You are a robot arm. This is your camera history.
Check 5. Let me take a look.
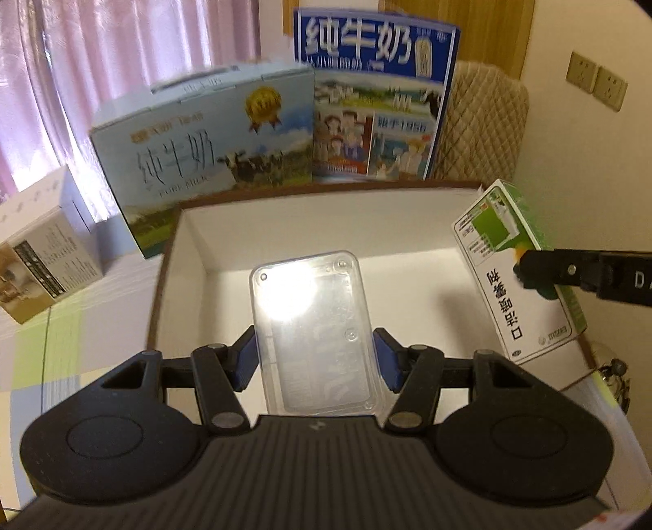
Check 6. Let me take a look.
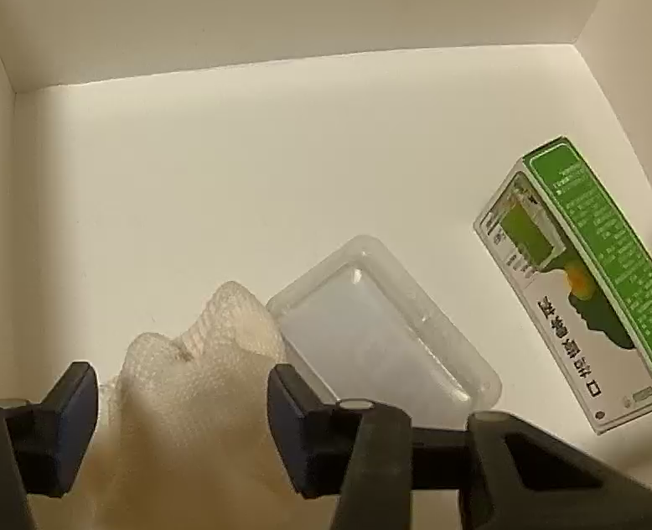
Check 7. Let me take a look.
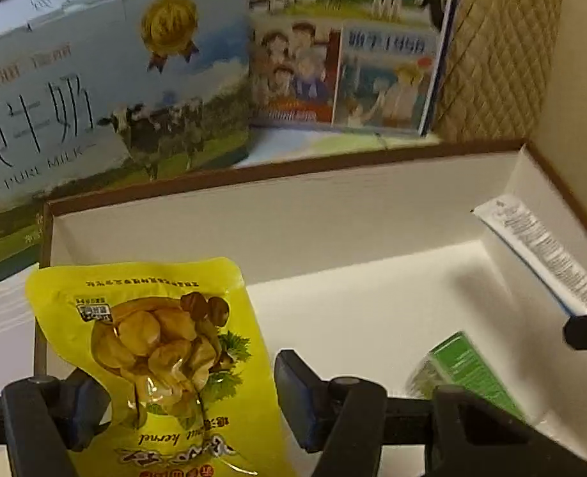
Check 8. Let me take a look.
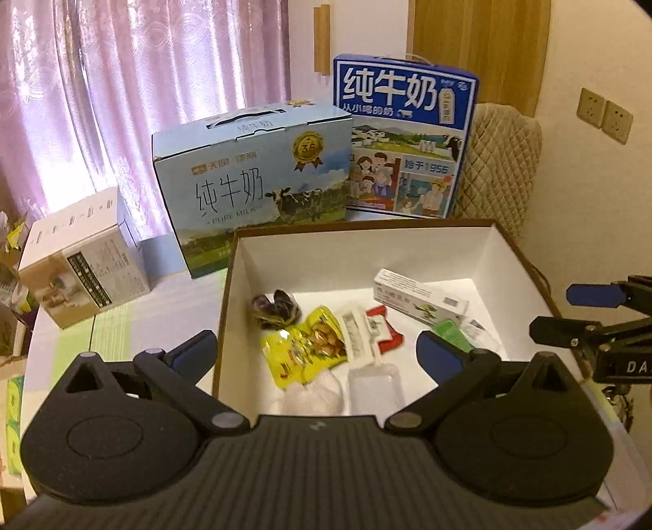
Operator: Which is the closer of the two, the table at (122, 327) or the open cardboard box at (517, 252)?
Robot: open cardboard box
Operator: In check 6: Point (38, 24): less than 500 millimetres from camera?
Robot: Yes.
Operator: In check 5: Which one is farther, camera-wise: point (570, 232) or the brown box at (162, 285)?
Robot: point (570, 232)
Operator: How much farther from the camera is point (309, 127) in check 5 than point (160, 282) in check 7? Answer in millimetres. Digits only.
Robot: 236
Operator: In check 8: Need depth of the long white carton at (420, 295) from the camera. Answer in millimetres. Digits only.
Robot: 358
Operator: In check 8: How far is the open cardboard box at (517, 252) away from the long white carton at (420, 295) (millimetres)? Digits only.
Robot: 140
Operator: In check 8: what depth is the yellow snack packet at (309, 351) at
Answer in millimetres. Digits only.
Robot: 345
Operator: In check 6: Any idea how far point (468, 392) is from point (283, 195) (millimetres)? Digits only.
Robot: 120
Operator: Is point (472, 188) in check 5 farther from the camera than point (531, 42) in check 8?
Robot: No.
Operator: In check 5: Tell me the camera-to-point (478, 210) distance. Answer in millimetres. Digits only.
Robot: 192
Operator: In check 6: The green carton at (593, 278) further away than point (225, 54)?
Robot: No.
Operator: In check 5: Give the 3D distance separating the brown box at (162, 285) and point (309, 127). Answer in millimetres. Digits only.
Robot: 282
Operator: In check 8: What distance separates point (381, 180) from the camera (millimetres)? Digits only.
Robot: 517
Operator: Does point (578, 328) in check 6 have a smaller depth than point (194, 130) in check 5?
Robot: Yes.
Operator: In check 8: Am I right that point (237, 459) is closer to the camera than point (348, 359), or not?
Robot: Yes.
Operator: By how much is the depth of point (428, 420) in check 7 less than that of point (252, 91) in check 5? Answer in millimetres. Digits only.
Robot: 213
